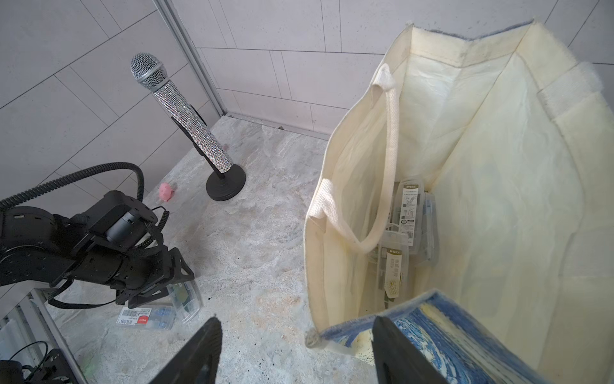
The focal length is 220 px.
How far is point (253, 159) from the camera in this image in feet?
2.123

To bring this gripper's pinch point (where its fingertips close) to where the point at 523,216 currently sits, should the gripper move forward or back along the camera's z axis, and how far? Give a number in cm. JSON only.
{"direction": "forward", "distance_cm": 9.4}

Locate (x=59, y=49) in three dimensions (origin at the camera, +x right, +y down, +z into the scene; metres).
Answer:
(-0.535, -0.323, 0.484)

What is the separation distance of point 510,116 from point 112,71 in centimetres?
81.9

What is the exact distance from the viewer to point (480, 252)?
0.756 ft

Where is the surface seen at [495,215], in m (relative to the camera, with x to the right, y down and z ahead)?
(0.204, 0.012, 0.221)

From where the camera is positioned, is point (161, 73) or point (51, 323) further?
point (51, 323)

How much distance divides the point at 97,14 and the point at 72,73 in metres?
0.142

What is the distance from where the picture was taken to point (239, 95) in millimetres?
737

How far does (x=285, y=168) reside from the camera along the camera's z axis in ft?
1.963

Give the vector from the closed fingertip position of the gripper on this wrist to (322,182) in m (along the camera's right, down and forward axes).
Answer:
(0.021, -0.067, 0.092)

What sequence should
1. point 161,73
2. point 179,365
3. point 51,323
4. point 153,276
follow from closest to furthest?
1. point 179,365
2. point 153,276
3. point 161,73
4. point 51,323

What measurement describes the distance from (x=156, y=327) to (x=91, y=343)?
0.155 metres

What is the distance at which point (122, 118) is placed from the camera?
0.610 metres

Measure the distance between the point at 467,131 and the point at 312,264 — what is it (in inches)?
11.49

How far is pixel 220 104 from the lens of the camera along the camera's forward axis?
82.3 centimetres

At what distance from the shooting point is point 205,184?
63.9cm

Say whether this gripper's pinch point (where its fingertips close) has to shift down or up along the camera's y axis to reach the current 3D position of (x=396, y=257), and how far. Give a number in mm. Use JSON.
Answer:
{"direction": "down", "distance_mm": 33}

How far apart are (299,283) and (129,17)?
0.748 metres

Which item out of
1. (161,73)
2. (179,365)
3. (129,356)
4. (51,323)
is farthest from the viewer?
(51,323)

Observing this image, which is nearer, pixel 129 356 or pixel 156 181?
pixel 129 356

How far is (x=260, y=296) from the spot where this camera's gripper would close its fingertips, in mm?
360

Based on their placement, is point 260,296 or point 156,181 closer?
point 260,296

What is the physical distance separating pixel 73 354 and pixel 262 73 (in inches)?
29.68

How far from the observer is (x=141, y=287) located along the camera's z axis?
33.2 cm

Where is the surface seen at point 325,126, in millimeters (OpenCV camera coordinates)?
(80, -205, 623)

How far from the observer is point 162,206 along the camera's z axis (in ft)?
2.059
